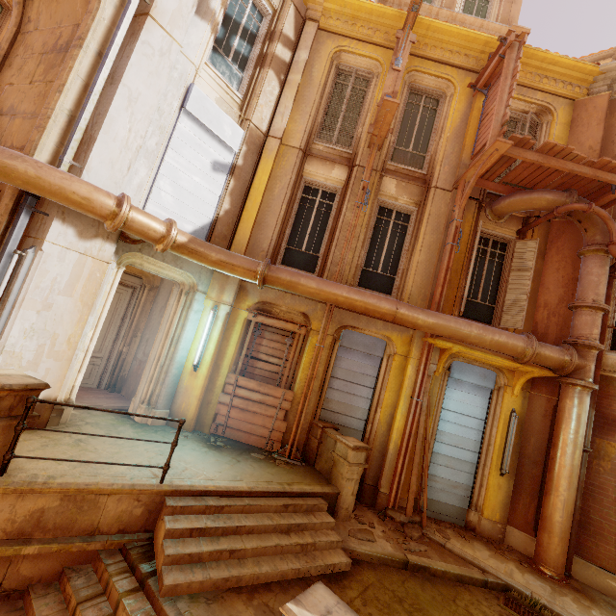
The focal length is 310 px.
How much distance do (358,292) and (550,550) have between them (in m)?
6.68

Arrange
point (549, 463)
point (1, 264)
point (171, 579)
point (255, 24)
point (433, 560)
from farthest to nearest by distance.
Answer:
point (255, 24) > point (549, 463) > point (433, 560) > point (1, 264) > point (171, 579)

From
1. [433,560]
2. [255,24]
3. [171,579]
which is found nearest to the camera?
[171,579]

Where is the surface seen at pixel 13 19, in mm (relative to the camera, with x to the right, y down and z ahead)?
(-6112, -5992, 6402)

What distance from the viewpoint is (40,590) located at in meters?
3.87

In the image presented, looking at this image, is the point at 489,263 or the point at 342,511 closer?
the point at 342,511

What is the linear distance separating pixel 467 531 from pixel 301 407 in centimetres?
493

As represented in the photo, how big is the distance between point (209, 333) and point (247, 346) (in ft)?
3.34

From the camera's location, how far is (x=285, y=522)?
5180 millimetres

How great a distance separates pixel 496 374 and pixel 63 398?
9.79 m

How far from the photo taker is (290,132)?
28.5ft

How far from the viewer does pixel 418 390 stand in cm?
738

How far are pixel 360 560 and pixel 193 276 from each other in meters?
6.67

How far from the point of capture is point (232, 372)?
25.6 ft

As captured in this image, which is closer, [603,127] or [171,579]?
[171,579]

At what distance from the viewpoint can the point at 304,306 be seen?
7988 mm

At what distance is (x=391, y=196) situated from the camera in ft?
28.7

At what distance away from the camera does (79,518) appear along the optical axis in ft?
13.6

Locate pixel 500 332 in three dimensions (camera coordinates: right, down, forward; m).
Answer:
(4.34, 0.55, 6.96)

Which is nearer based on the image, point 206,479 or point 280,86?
point 206,479

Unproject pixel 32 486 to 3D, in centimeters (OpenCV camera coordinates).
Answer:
(-346, 224, 387)

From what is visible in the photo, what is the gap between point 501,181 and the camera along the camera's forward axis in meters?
8.17

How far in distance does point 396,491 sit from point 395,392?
2.24m
